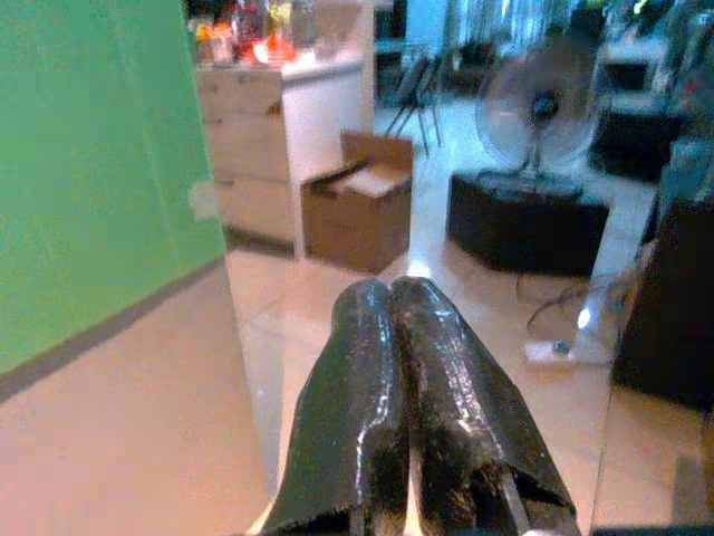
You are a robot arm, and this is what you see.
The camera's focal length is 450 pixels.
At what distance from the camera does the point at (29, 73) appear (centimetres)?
Estimated at 38.2 centimetres.
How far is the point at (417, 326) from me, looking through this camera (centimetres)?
Estimated at 7.3 centimetres.
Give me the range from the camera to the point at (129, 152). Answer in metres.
The point at (129, 152) sits about 0.468 metres away.
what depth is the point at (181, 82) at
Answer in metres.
Around 0.498 metres.
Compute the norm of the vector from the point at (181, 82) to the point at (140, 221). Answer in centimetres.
Approximately 16.1 centimetres.
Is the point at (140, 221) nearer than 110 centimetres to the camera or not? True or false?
true
